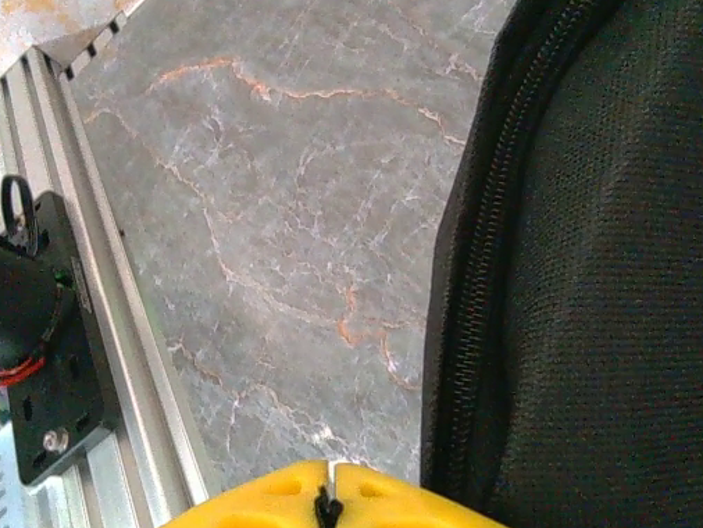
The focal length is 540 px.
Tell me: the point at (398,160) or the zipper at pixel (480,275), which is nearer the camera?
the zipper at pixel (480,275)
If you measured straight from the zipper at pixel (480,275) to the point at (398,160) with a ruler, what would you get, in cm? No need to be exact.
roughly 16 centimetres
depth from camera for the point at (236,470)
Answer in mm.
roughly 236 millimetres
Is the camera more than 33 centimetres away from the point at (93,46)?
yes
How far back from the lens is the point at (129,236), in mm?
roughly 335 millimetres
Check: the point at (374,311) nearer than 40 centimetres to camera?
yes
